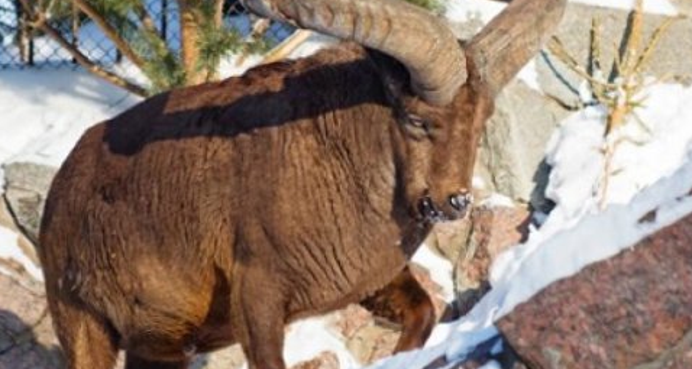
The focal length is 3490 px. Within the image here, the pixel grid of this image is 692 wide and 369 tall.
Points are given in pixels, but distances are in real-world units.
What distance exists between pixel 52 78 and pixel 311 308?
27.7ft

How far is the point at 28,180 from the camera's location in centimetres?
1953

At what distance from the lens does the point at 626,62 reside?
2015 centimetres

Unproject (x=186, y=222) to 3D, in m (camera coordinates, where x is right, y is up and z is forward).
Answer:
(-0.65, -0.15, 14.13)

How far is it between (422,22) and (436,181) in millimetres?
638

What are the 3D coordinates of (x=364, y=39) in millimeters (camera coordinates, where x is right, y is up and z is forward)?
(65, 522, 12587)

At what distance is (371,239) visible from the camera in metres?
13.4

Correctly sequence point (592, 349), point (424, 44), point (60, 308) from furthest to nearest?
point (60, 308)
point (424, 44)
point (592, 349)

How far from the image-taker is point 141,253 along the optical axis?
47.6ft

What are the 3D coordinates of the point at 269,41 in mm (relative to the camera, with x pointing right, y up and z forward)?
(-446, 841, 20458)

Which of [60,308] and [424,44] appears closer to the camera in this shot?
[424,44]

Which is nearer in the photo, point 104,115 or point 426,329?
point 426,329

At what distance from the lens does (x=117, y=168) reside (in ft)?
49.1

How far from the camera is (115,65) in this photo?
21380 millimetres

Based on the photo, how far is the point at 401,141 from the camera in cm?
1320

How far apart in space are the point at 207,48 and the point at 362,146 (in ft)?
17.7

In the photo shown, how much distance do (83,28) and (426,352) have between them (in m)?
12.9

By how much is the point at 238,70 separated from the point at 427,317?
237 inches

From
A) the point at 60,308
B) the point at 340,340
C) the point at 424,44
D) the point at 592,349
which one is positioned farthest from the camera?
the point at 340,340

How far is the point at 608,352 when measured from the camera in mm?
8211

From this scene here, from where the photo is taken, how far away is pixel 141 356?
599 inches

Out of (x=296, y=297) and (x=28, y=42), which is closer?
(x=296, y=297)

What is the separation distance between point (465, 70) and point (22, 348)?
6.39m
